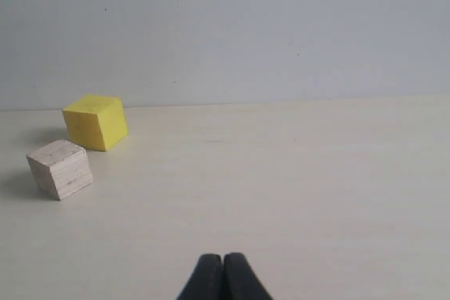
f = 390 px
For the yellow cube at 95,118, the width is 8.2 cm.
The real-world width of the large pale wood cube at 59,165 is close to 6.8 cm.
From the viewpoint of this photo, the yellow cube at 95,118 is 54.3 cm away.
The large pale wood cube at 59,165 sits 45.6 cm from the camera.
